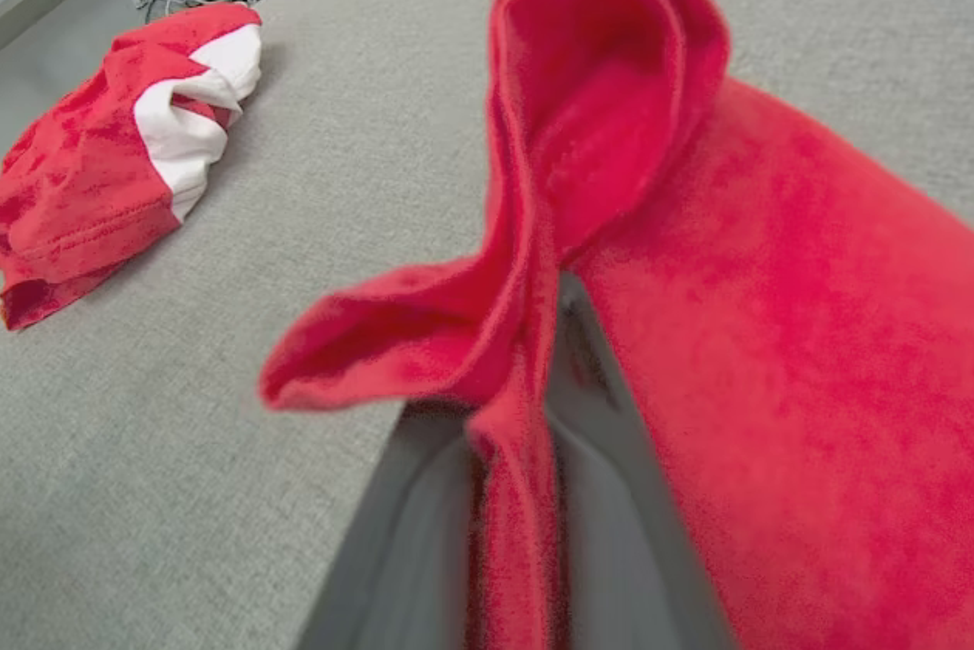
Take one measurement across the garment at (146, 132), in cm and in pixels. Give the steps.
Physical span: about 18.1 cm
Edge pixels: (5, 276), (259, 18)
Span in the image = sqrt((259 - 5)^2 + (276 - 18)^2) = 362 px
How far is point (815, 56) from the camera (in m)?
0.24
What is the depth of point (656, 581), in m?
0.06
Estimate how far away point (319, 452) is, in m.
0.21
